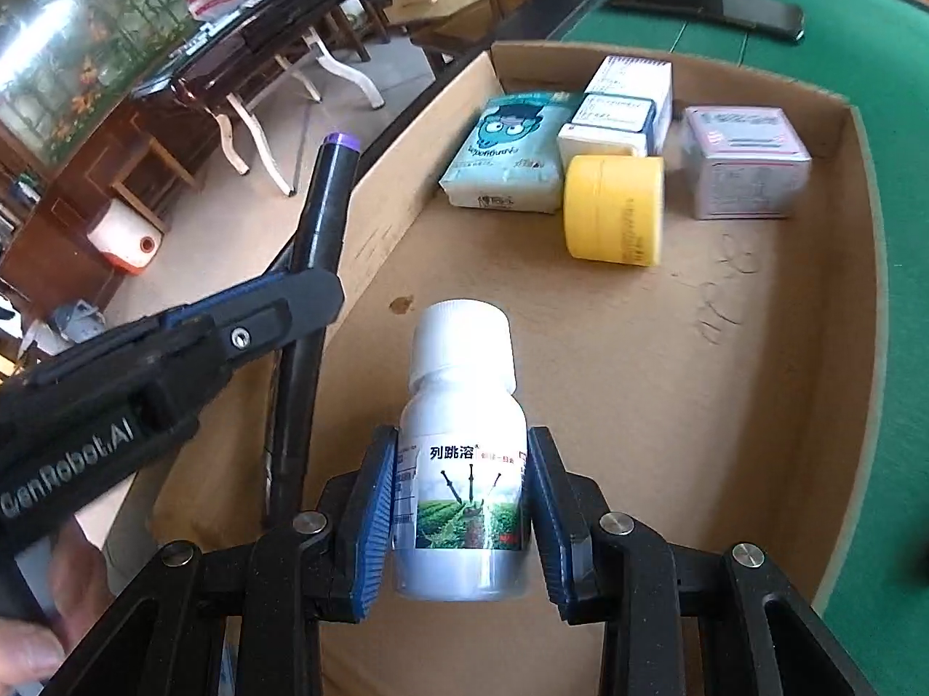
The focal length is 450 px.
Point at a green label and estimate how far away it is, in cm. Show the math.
Pixel: (460, 446)
Edges: (395, 491), (520, 493)
Size in pixels = sqrt((520 - 395)^2 + (493 - 491)^2) = 125 px
Real size ≈ 2.8 cm
Distance from the camera = focal length * real size / size in pixels = 450 * 2.8 / 125 = 10.1 cm
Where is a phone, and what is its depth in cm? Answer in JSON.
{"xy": [704, 7], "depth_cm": 22.7}
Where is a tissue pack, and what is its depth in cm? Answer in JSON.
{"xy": [511, 153], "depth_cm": 17.3}
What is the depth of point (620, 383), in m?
0.136
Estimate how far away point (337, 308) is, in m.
0.130
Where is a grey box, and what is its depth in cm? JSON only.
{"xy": [744, 160], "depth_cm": 12.2}
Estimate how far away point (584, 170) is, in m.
0.132
